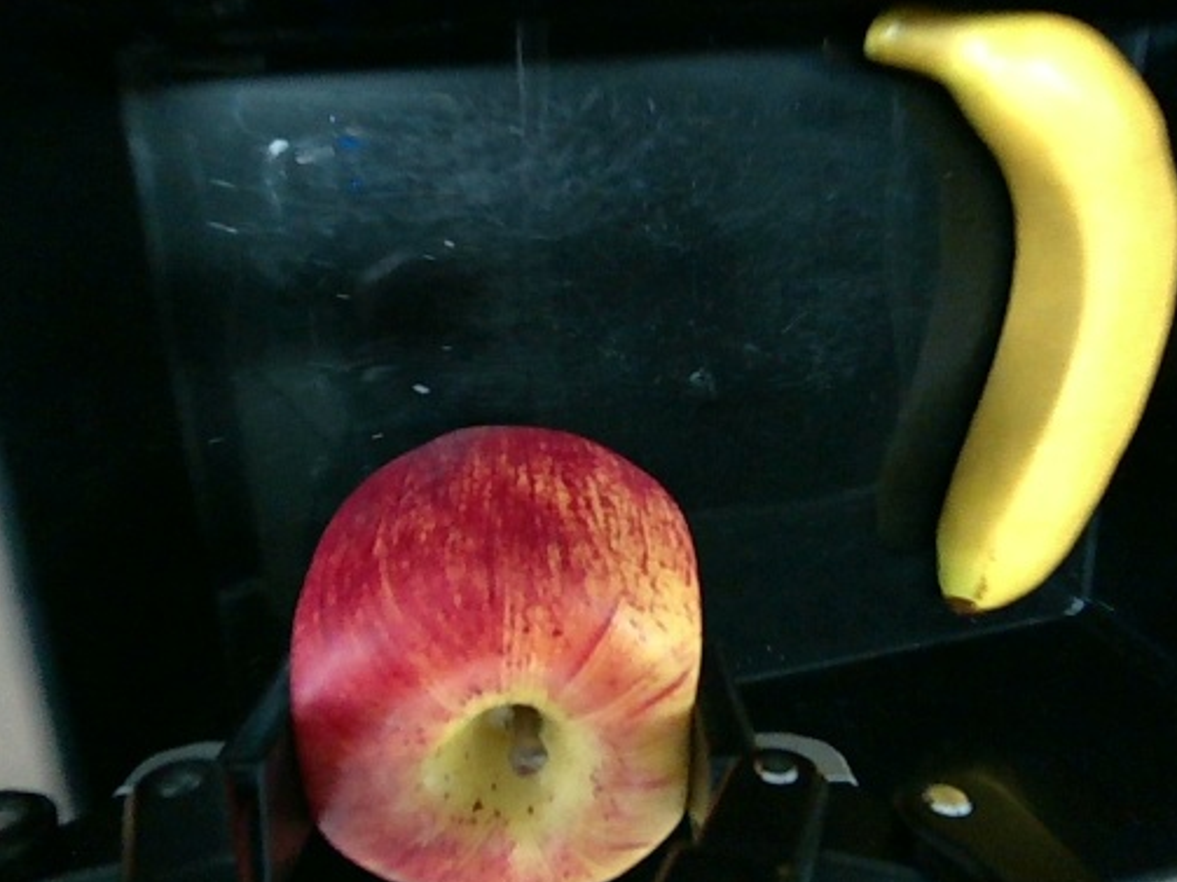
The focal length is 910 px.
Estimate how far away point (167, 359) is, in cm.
24.6
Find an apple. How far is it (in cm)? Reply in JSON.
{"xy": [497, 628], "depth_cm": 13.0}
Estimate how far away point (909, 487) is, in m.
0.311
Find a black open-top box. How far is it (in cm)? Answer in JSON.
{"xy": [272, 195], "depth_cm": 24.3}
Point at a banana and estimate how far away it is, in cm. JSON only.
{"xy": [1068, 122], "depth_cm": 25.6}
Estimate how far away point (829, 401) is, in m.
0.296
